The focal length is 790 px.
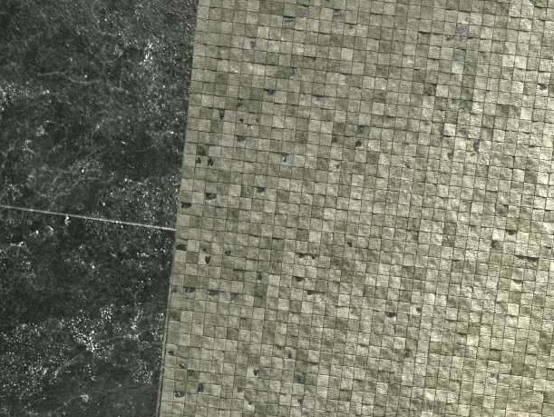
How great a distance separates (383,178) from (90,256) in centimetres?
52

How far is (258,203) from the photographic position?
4.46 feet

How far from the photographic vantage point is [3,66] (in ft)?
4.70

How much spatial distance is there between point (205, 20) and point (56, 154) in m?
0.34

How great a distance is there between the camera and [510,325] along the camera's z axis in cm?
129

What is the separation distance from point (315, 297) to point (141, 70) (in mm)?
479

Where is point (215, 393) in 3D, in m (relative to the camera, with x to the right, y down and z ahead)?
(-0.10, 0.32, 1.39)

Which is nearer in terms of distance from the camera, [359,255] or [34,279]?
[359,255]

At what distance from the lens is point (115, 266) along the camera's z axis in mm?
1416

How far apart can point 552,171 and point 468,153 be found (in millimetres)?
143

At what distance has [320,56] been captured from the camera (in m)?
1.33

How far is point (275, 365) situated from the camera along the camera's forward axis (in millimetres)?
1371

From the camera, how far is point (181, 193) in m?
1.38

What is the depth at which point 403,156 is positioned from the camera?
1309mm

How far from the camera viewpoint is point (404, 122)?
1.31 metres

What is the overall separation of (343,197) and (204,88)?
295mm

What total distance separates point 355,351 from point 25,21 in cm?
78

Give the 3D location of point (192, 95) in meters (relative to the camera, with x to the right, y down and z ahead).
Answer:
(-0.14, -0.19, 1.37)

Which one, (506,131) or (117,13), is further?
(117,13)

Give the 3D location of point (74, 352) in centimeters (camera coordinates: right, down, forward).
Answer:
(-35, 25, 144)

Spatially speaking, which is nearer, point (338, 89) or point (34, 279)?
point (338, 89)
